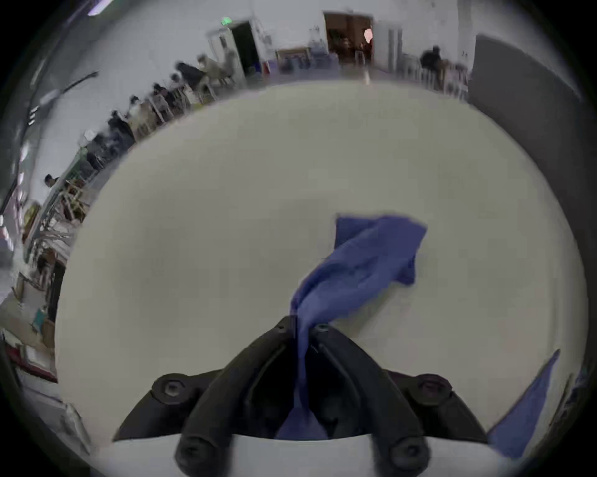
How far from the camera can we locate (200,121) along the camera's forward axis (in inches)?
21.06

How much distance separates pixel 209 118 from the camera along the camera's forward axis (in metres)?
0.526

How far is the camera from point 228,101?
60.3 centimetres

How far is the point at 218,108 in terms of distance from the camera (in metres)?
0.579

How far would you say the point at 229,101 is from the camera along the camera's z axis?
0.593 meters

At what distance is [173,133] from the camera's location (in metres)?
0.565

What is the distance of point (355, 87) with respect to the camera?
1.545 ft
